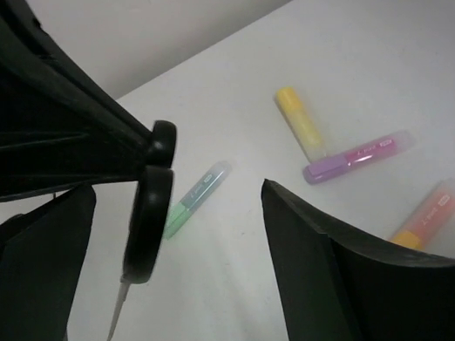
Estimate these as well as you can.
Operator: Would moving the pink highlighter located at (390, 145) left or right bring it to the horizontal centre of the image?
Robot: Left.
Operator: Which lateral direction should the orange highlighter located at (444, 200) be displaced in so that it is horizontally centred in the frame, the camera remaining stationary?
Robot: Left.
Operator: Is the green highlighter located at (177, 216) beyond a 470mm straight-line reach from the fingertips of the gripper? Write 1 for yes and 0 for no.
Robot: 0
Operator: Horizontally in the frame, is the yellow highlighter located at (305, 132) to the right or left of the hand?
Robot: Right.
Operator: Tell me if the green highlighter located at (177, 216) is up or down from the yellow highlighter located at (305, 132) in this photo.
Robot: Down.
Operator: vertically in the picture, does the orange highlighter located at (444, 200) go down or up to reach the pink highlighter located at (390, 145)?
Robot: Up.
